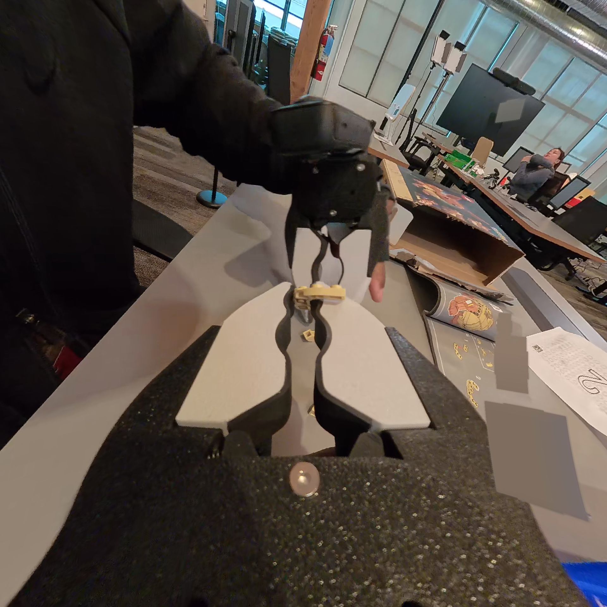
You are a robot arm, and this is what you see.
> Figure out whether the surface at <21, 563> or the surface at <436, 115> is nearer the camera.
The surface at <21, 563>.
> How far into the scene is the surface at <500, 208>, counting from the camera? Write numbers in words.
Ninety-four inches.
> Ranking the surface at <150, 150> and the surface at <384, 313> by distance from the camera, which comes out farther?
The surface at <150, 150>.
> what is distance of the surface at <147, 6> to the camera
Write numbers in words.
Nine inches.
> Check: the surface at <548, 523> nearer than 6 inches to camera? Answer yes or no.
No.
